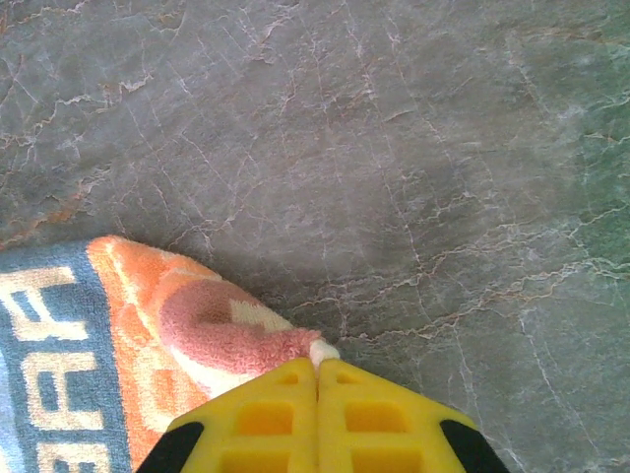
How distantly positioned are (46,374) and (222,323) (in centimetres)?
10.3

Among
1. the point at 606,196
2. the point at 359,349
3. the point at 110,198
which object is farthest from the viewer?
the point at 110,198

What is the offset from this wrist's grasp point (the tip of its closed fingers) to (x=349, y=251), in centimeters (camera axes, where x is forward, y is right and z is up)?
(4.6, 1.1, 2.8)

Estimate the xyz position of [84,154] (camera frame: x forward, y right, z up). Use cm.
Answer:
(16.6, -10.2, 3.4)

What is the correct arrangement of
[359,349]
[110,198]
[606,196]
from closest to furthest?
[606,196]
[359,349]
[110,198]

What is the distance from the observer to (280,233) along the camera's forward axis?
146mm

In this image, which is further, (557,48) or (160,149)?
(160,149)

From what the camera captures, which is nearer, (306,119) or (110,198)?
(306,119)

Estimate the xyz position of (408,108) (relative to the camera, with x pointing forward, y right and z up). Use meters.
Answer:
(0.130, 0.030, 0.042)

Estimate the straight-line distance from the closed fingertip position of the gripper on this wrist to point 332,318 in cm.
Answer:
5.0

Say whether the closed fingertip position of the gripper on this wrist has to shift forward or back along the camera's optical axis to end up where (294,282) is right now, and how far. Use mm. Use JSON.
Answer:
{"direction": "forward", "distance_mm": 52}

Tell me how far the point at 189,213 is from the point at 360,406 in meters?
0.110

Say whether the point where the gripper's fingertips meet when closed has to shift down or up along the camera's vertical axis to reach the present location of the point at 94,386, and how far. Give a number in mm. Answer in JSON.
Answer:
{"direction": "down", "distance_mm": 31}

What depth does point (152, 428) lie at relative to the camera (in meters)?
0.159

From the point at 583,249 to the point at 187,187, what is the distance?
0.142 m

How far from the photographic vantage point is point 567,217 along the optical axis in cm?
12.0

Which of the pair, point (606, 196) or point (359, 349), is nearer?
point (606, 196)

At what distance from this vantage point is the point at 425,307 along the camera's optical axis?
13.4cm

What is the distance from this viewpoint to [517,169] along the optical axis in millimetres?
123

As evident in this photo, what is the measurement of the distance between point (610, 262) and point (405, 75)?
0.290ft

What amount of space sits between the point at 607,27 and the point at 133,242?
0.179 metres

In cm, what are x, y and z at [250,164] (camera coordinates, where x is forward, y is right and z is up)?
(14.6, -2.6, 2.6)

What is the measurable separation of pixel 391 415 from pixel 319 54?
118mm

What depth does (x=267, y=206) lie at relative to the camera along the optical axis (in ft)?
0.479

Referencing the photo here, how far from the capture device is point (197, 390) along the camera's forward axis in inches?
5.94

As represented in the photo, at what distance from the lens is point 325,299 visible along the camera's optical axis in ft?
0.470

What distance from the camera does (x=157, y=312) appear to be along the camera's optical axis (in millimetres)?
141
